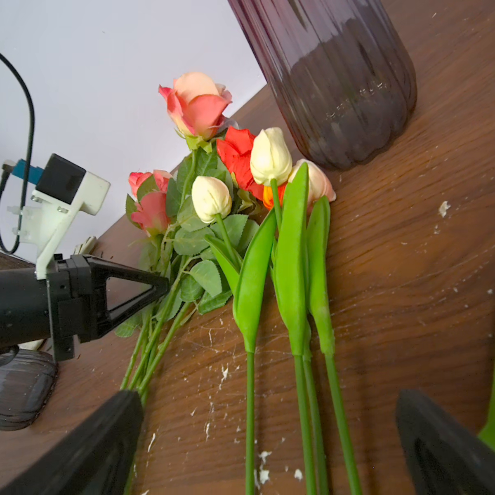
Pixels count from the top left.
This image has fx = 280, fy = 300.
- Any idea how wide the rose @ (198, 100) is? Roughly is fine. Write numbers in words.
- seven centimetres
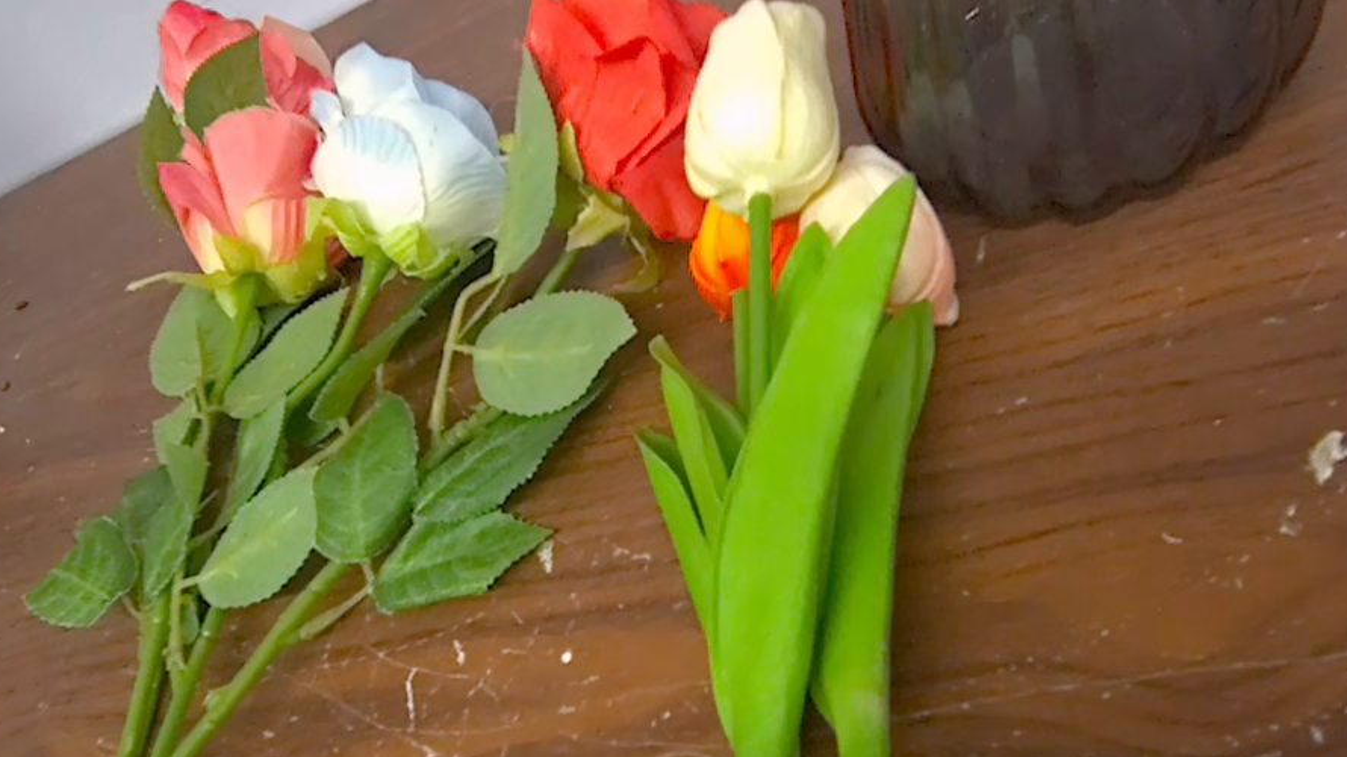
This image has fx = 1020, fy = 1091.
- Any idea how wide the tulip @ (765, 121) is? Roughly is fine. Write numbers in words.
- three centimetres
